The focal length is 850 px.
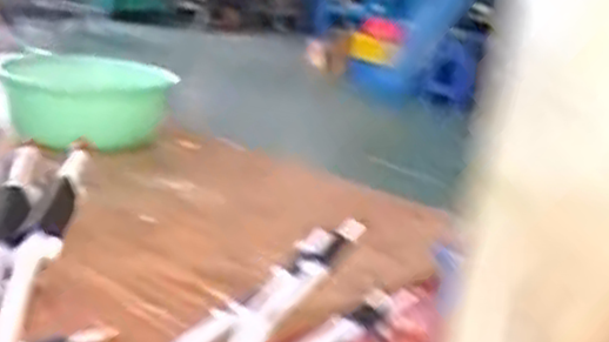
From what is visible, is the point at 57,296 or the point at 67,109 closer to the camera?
the point at 57,296

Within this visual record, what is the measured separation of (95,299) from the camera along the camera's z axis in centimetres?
86.9

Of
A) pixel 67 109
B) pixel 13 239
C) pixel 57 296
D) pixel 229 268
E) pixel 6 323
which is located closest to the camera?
pixel 6 323

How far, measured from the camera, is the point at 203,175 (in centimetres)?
139.7

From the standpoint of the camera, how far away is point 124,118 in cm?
138.5

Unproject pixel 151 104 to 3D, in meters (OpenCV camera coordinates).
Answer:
(-0.251, -0.109, 1.384)

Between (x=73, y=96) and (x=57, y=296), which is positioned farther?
(x=73, y=96)

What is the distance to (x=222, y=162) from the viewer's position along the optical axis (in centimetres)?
141.3

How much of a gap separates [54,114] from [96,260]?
1.687ft

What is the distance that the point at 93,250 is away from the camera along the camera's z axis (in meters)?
0.90

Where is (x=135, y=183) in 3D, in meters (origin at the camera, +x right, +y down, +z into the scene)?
(-0.256, 0.020, 1.287)

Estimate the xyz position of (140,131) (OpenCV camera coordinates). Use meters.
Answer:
(-0.276, -0.067, 1.424)

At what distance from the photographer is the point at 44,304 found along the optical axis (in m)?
0.85

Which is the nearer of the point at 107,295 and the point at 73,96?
the point at 107,295

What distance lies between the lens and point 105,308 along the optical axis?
0.87 metres

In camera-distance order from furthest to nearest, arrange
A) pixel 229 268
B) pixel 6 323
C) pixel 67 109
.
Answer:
pixel 67 109, pixel 229 268, pixel 6 323

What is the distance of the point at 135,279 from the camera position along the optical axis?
36.23 inches

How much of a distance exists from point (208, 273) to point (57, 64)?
0.68 meters

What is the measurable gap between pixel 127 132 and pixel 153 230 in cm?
41.9

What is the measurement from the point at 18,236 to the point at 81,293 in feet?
1.94

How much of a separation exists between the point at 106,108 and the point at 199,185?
20.2cm

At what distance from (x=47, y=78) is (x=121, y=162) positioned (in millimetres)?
303

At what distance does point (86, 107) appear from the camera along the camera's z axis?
1.36 meters
